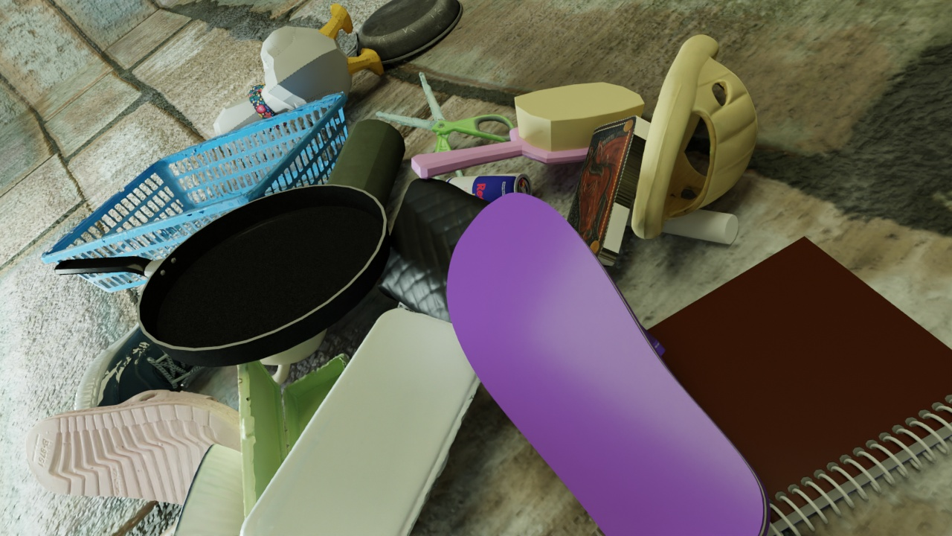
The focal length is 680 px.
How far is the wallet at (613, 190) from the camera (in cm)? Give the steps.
Edge pixels: (637, 117), (596, 256)
Actual size across the view ≈ 12.1 cm
Size in pixels = sqrt((637 - 596)^2 + (256 - 117)^2) = 145 px
Distance = focal length * actual size / size in pixels = 680 * 12.1 / 145 = 56.7 cm
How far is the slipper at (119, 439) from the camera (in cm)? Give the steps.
Edge pixels: (29, 431), (239, 449)
Actual size across the view ≈ 19.0 cm
Size in pixels = sqrt((239 - 29)^2 + (449 - 431)^2) = 211 px
Distance = focal length * actual size / size in pixels = 680 * 19.0 / 211 = 61.2 cm
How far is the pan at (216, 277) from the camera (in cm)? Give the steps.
Edge pixels: (56, 270), (388, 241)
Actual size across the view ≈ 30.6 cm
Size in pixels = sqrt((388 - 56)^2 + (270 - 241)^2) = 333 px
Distance = focal length * actual size / size in pixels = 680 * 30.6 / 333 = 62.5 cm
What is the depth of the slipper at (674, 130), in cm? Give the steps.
Edge pixels: (699, 35), (653, 238)
Actual size across the view ≈ 16.6 cm
Size in pixels = sqrt((699 - 653)^2 + (238 - 35)^2) = 208 px
Distance = focal length * actual size / size in pixels = 680 * 16.6 / 208 = 54.3 cm
